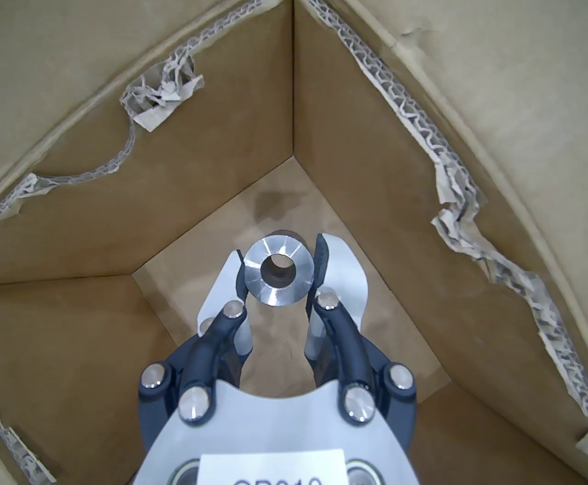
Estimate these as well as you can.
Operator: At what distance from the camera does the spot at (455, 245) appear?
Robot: 3.6in
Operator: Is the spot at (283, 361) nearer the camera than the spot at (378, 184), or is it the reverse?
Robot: the spot at (378, 184)
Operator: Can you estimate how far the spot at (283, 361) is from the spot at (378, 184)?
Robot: 7.6in
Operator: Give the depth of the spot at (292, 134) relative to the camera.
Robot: 7.7in
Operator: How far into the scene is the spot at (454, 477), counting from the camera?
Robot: 5.7in
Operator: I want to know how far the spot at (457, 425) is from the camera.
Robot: 7.1in
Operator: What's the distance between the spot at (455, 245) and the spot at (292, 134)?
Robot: 6.2in
